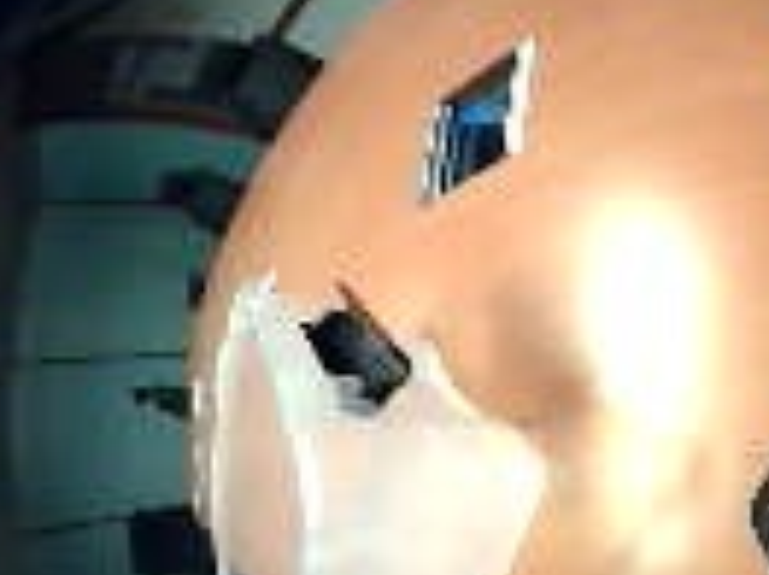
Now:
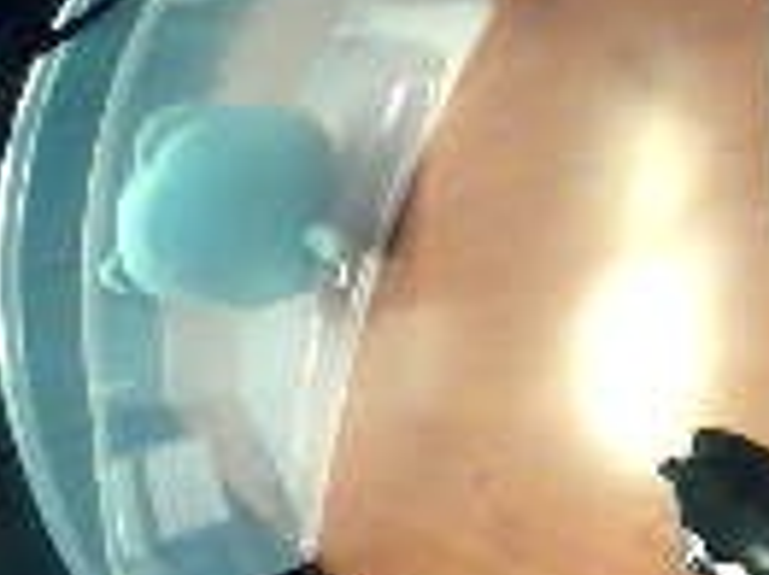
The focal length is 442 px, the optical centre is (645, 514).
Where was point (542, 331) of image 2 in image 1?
out of view
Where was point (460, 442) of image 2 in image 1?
out of view
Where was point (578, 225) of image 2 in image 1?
out of view
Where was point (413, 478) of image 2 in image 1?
out of view
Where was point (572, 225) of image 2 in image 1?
out of view
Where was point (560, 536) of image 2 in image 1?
out of view
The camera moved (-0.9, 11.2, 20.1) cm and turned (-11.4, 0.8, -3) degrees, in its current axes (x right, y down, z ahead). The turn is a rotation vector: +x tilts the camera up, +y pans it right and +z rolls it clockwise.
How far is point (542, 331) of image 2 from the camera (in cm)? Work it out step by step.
Match in image 1: out of view, so can't triangulate
Depth ≈ 14.0 cm
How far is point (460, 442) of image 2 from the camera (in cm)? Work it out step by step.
Match in image 1: out of view, so can't triangulate
Depth ≈ 17.7 cm
